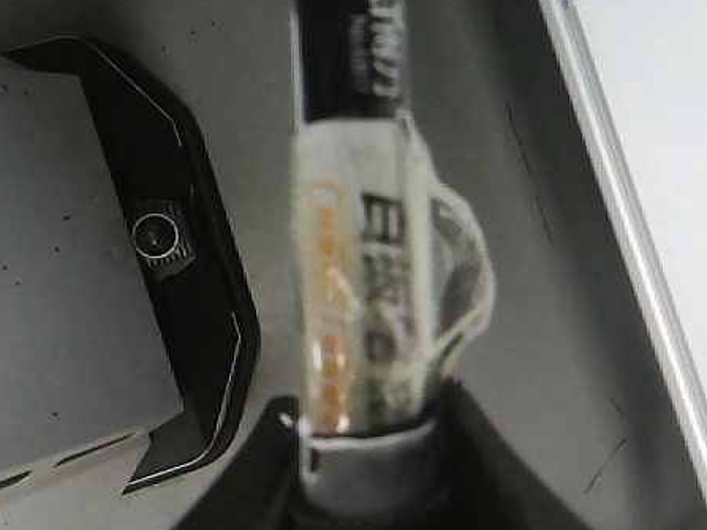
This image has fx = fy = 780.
distance from camera to the spot at pixel (578, 236) = 40 inches
distance from camera to the spot at pixel (551, 304) = 40 inches
distance from camera to the spot at pixel (604, 89) = 14 inches
distance from camera to the spot at pixel (320, 386) = 4 inches
distance from camera to the spot at pixel (355, 141) = 4 inches
distance from camera to the spot at pixel (250, 73) = 40 inches
the spot at pixel (423, 366) distance from lens = 4 inches
Euclidean the spot at pixel (320, 386)–the spot at pixel (604, 89) = 12 inches
